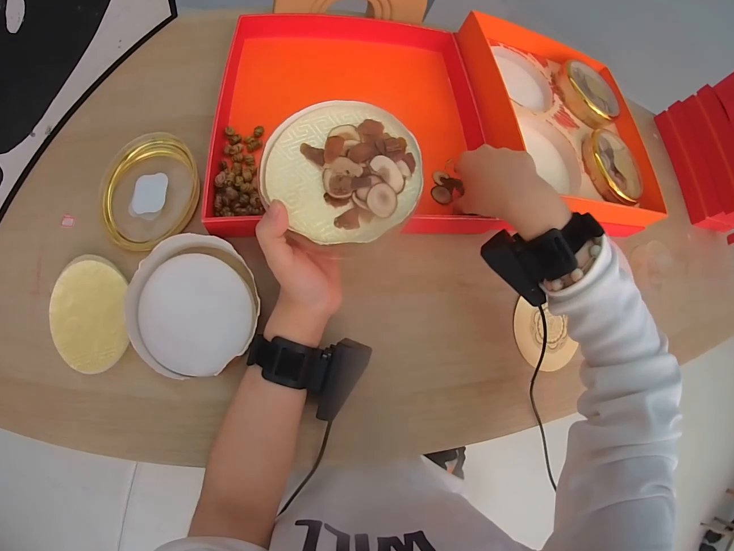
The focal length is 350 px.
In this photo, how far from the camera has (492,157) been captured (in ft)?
0.894

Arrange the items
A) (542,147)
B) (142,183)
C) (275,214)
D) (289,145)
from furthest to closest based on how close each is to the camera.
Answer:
(542,147) → (142,183) → (289,145) → (275,214)

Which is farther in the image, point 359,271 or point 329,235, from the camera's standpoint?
point 359,271

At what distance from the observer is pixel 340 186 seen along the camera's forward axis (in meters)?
0.228

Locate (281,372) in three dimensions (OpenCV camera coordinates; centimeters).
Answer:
(-6.4, 7.2, 24.8)

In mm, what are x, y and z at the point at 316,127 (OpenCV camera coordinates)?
(-38, -109, 241)

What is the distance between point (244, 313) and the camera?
0.919 feet

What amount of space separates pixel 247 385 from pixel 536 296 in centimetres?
24.9

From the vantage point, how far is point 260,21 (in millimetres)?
334

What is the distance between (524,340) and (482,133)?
0.768ft

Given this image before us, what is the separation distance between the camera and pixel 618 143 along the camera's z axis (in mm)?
389

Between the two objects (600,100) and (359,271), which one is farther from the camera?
(600,100)

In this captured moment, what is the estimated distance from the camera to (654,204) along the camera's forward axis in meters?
0.363

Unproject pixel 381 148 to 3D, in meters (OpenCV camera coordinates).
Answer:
(0.010, -0.090, 0.238)

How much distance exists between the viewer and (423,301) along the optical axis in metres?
0.340

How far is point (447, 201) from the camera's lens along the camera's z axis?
0.363 meters

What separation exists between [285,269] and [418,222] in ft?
0.548

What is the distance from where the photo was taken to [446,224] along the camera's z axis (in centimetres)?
36.0

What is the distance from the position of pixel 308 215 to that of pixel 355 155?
54mm

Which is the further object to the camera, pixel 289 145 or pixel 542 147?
pixel 542 147

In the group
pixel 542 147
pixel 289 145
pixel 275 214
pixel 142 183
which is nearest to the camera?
pixel 275 214

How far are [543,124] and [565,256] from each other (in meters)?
0.251

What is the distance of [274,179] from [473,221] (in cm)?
22.7
